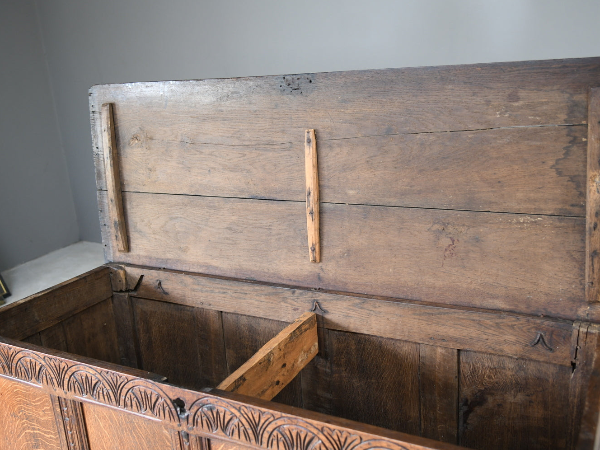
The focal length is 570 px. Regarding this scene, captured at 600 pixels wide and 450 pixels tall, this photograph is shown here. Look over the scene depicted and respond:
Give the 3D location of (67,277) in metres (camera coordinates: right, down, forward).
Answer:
(-1.75, 0.39, 4.25)

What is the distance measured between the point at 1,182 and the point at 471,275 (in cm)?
403

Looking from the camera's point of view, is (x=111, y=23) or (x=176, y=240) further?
(x=111, y=23)

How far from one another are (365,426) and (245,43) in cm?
327

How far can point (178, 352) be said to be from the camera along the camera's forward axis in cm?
210

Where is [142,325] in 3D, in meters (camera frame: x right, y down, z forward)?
(-0.59, 0.38, 2.12)

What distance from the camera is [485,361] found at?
5.07 ft

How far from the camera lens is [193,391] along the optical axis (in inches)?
48.4

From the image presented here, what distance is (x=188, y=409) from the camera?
4.09 ft

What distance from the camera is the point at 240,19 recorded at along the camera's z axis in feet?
12.6

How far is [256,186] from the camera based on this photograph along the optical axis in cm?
176

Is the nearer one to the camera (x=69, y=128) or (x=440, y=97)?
(x=440, y=97)

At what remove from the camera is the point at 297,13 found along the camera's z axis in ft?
11.9

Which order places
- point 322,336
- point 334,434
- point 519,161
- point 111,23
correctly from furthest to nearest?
point 111,23 → point 322,336 → point 519,161 → point 334,434

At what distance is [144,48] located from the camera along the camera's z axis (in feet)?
14.1

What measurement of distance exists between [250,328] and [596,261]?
1079 millimetres

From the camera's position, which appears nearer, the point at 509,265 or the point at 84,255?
the point at 509,265

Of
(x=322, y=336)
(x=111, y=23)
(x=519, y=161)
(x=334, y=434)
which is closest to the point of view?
(x=334, y=434)

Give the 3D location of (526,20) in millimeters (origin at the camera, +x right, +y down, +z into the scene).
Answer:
(1197, -1083, 2992)

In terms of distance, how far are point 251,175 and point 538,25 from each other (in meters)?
2.06

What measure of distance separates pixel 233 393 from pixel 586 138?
98 cm

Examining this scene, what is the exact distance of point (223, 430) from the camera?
1.21 metres

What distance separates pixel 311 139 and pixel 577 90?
0.69 metres
